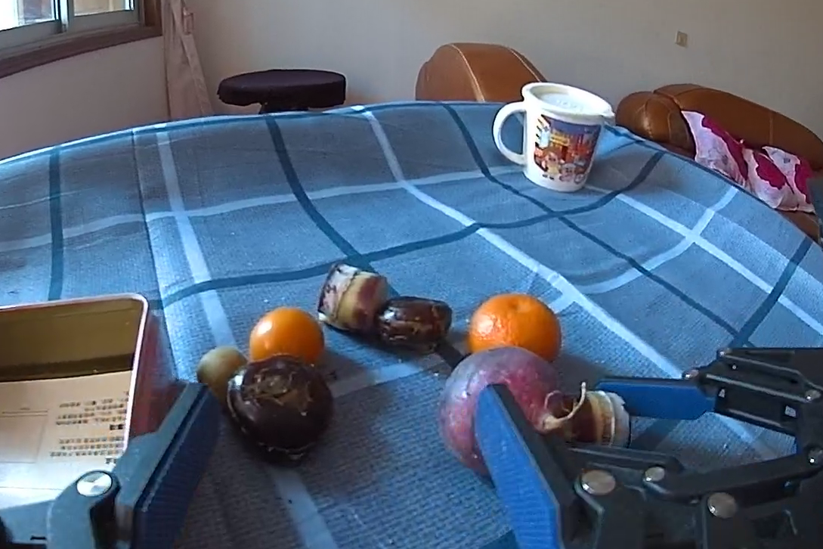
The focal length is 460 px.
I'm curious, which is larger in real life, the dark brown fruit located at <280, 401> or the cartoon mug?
the cartoon mug
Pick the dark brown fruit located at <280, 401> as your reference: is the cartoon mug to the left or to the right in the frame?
right
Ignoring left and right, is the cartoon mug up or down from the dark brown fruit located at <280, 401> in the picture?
up
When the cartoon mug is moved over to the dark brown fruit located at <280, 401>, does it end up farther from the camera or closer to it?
closer
